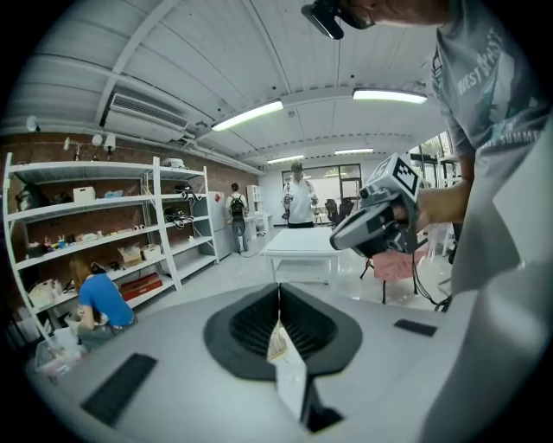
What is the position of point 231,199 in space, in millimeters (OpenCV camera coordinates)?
(-1026, -451, 2784)

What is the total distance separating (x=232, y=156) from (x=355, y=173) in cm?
441.7

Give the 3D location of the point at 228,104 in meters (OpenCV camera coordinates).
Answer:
(-0.765, -1.814, 1.576)

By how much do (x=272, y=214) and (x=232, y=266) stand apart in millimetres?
3335

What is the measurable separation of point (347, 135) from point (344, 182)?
6.395 feet

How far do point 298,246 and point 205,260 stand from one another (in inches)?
79.93

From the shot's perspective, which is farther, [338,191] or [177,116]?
[338,191]

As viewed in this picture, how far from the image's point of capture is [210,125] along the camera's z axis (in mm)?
1985

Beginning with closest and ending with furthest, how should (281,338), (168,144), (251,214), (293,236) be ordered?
(281,338) → (293,236) → (168,144) → (251,214)

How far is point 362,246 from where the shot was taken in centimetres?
20.4

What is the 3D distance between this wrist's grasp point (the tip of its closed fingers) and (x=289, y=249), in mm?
851

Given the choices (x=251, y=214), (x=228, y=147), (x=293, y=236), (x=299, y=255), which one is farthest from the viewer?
(x=251, y=214)

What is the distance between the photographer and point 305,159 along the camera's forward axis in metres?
4.68

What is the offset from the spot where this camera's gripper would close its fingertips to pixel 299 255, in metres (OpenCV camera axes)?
(0.148, 0.202, 0.787)

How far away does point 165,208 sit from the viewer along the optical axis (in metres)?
1.65

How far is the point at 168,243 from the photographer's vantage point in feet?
4.86

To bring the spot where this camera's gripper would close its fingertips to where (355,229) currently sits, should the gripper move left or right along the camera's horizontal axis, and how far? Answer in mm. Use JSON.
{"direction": "right", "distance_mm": 106}

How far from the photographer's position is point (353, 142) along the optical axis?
2.94 metres

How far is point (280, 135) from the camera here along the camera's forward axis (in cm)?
288.7

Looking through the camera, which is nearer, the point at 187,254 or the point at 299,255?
the point at 299,255

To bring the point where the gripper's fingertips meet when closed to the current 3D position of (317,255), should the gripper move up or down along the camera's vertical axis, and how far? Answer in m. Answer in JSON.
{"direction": "down", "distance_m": 0.192}

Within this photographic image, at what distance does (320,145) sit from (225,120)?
8.606 ft

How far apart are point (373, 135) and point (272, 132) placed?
2.79 metres

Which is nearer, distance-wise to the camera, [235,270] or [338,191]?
[235,270]

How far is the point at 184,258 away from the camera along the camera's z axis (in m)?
2.18

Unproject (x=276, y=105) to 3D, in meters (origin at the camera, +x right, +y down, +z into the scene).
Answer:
(-0.017, -1.500, 1.395)

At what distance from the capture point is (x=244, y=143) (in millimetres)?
3064
